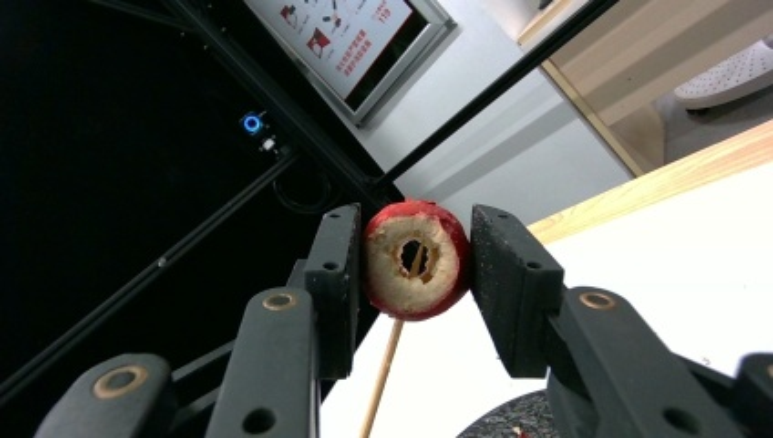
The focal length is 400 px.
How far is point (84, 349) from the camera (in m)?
1.03
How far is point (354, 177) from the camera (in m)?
1.57
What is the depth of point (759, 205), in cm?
25.6
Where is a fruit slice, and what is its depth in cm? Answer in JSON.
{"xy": [401, 294], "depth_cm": 10.2}
